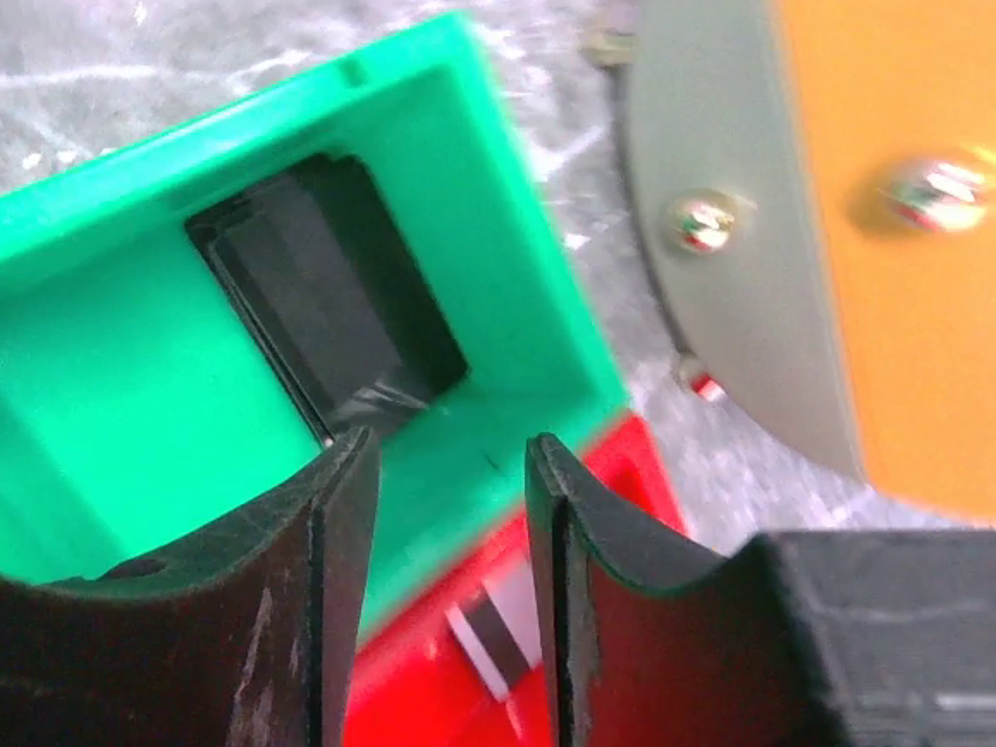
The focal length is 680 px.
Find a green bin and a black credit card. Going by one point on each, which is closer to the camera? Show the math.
Green bin: at (69, 401), depth ≈ 19.5 cm
Black credit card: at (327, 290), depth ≈ 22.7 cm
Comparison: 19.5 < 22.7
Answer: green bin
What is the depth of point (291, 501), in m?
0.10
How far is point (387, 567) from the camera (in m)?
0.17
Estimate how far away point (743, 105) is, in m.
0.22
